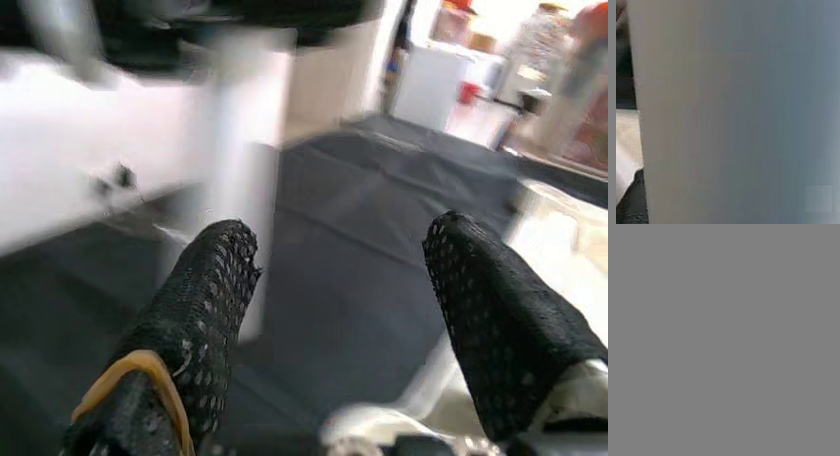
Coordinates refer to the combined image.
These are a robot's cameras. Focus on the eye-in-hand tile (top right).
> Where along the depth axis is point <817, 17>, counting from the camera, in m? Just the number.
0.053
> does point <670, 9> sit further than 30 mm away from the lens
yep
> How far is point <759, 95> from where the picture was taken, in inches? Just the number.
2.1
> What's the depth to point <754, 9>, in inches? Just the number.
2.0
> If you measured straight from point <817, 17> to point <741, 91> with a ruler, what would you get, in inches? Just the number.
0.6
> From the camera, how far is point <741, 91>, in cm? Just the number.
5.4
